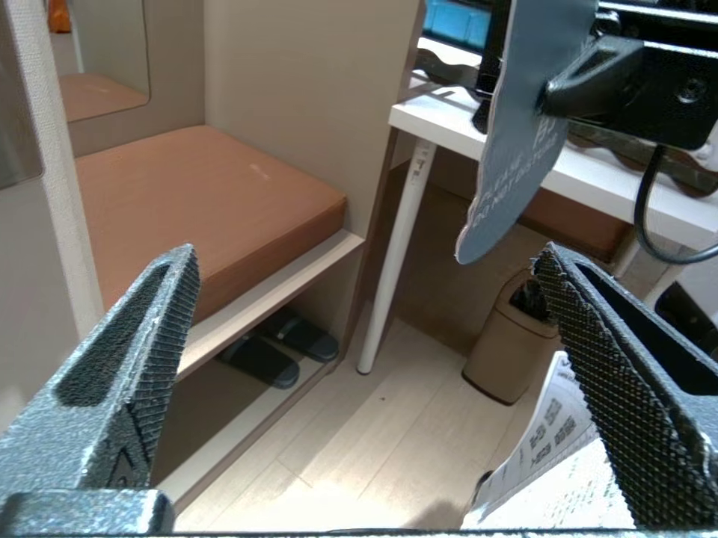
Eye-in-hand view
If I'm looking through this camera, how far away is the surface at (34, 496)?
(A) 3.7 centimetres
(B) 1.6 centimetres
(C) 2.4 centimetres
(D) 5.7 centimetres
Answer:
(D) 5.7 centimetres
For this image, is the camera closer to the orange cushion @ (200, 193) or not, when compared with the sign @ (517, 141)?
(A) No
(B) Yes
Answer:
(A) No
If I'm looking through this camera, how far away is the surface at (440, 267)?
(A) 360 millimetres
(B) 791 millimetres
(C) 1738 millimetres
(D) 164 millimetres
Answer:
(C) 1738 millimetres
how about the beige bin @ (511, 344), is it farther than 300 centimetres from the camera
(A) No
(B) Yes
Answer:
(A) No
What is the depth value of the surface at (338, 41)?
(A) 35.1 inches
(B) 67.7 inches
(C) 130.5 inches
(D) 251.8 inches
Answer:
(A) 35.1 inches
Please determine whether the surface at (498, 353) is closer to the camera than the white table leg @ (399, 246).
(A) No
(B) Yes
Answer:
(A) No
